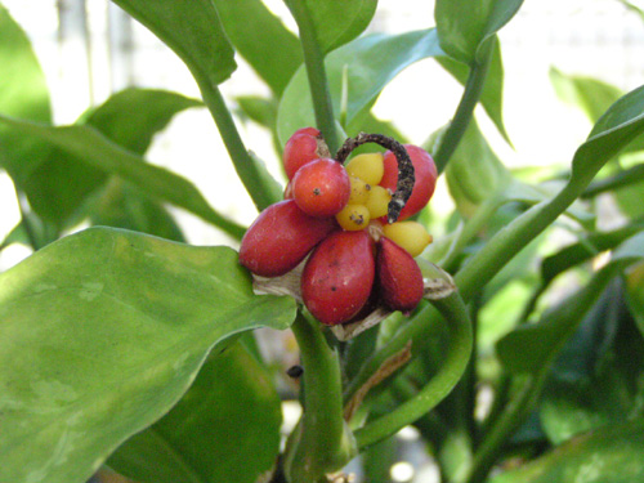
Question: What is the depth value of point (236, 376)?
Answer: ~14.8 cm

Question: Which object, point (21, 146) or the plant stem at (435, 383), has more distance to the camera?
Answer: point (21, 146)

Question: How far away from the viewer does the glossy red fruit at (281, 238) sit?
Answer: ~11.7 cm

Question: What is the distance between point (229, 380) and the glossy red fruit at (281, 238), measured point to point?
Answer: ~3.9 cm

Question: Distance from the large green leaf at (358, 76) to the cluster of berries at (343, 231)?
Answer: ~5.6 cm

